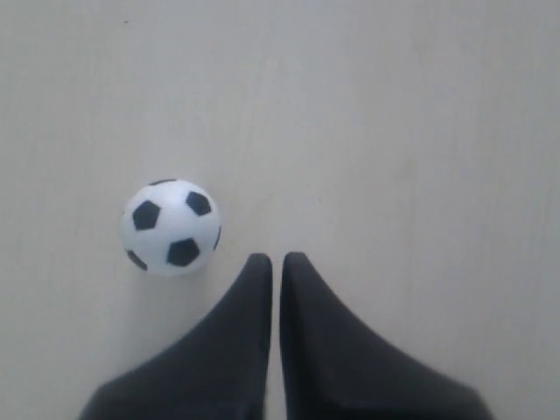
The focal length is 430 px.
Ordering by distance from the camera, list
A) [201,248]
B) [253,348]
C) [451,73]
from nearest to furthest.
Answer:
[253,348] < [201,248] < [451,73]

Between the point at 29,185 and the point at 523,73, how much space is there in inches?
7.90

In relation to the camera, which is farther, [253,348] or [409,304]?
[409,304]

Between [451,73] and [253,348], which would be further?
[451,73]

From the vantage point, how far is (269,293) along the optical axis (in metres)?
0.09

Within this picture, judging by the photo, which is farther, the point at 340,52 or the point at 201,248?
the point at 340,52

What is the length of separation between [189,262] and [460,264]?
0.347 ft

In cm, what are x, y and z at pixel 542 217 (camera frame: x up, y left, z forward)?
(-1.1, -10.4, 17.1)

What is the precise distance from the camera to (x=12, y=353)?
0.573 ft

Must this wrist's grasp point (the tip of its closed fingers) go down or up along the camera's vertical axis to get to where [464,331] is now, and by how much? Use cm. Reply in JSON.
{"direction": "down", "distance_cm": 2.4}

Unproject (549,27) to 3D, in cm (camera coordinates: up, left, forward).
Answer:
(6.4, -10.6, 17.0)

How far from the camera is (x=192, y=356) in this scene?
65 millimetres

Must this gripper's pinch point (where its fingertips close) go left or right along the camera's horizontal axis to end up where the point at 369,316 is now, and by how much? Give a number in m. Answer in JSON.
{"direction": "right", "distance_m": 0.035}

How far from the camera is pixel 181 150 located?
173 mm

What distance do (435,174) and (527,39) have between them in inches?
2.49

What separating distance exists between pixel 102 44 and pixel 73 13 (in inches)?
0.67

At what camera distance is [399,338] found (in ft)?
0.57

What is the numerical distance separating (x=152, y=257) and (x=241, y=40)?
0.09m

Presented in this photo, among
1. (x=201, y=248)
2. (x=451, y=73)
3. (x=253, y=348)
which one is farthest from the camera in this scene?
(x=451, y=73)

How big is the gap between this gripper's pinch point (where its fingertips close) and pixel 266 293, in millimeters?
30

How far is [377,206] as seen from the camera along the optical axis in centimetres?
17.2

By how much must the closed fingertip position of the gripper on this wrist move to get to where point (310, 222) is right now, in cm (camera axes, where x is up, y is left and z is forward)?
(1.9, -1.1, 5.3)

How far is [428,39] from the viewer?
171mm

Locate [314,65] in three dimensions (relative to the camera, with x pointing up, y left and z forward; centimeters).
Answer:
(5.0, -1.4, 17.2)

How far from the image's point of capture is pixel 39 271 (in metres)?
0.17

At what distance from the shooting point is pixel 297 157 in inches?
6.78

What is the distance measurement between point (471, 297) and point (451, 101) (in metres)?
0.08
